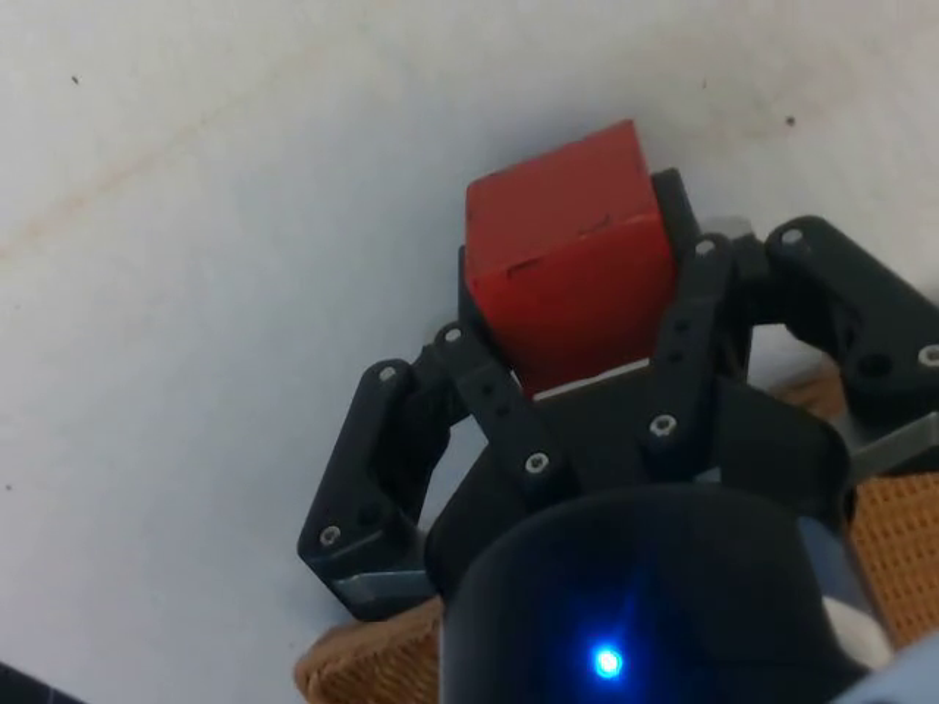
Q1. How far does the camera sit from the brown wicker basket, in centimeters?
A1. about 40.9 cm

